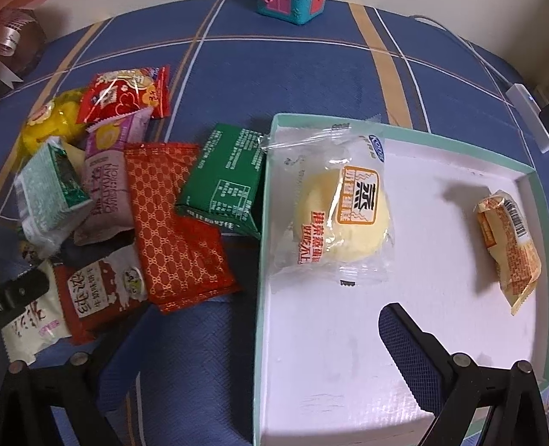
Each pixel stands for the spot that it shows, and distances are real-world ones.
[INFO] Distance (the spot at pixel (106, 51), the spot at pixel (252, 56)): 21.6 centimeters.
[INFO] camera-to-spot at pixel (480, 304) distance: 16.1 centimeters.
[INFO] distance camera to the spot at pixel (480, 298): 16.2 centimeters.
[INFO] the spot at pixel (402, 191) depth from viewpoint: 18.8 centimeters.
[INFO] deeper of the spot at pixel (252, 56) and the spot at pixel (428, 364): The spot at pixel (252, 56).
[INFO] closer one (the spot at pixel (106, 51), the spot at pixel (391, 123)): The spot at pixel (391, 123).
